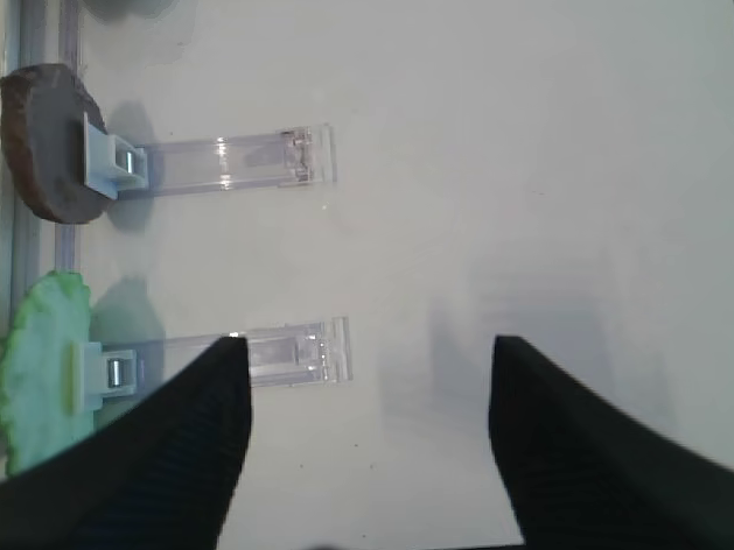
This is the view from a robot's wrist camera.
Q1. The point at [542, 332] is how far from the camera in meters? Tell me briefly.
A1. I'd estimate 0.347 m.

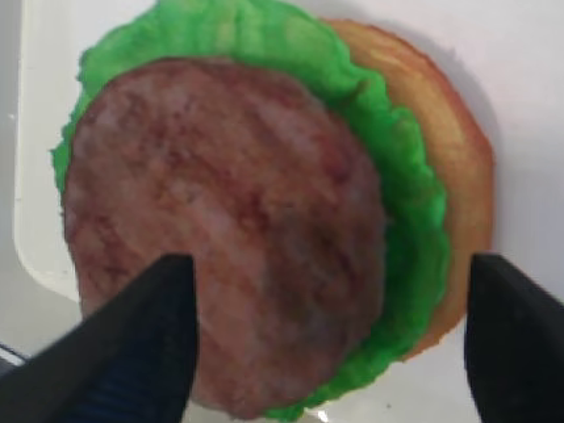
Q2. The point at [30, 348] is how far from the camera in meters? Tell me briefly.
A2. I'd estimate 0.234 m.

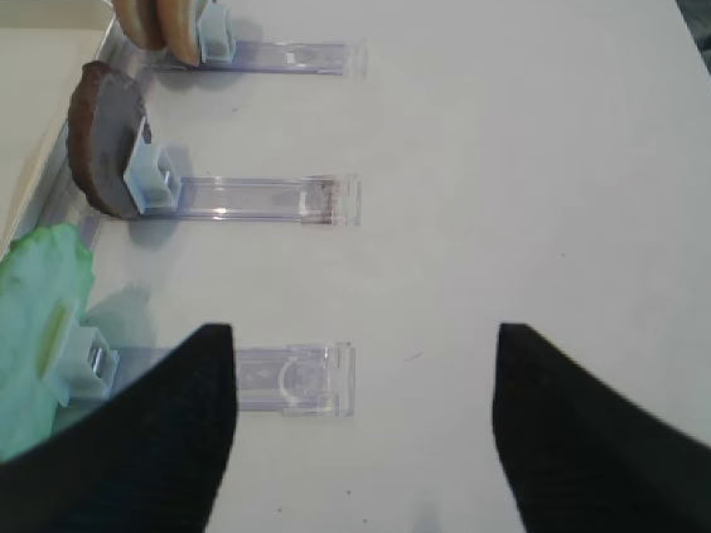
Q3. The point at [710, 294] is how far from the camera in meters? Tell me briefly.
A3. I'd estimate 0.366 m.

